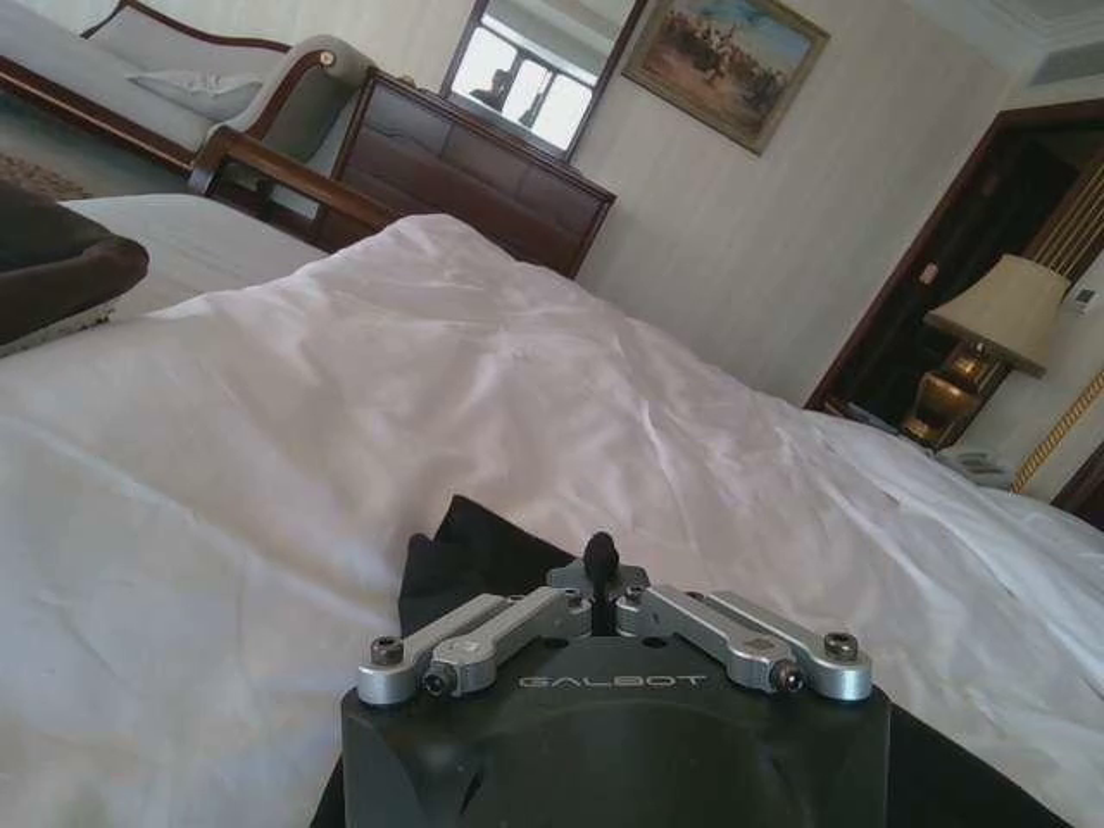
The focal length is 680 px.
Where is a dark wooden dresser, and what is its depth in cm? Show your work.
Location: (416, 154)
Opposite edges: (352, 122), (591, 242)
Span in pixels = √((591 - 352)² + (242 - 122)²) = 267 px
True span ≈ 112.9 cm
Depth = focal length × true span / span in pixels = 680 × 112.9 / 267 = 287.5 cm
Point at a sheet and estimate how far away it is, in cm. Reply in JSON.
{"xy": [225, 461], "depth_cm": 33.5}
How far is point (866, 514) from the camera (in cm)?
100.5
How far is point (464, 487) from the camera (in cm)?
47.5
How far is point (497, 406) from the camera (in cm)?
63.6
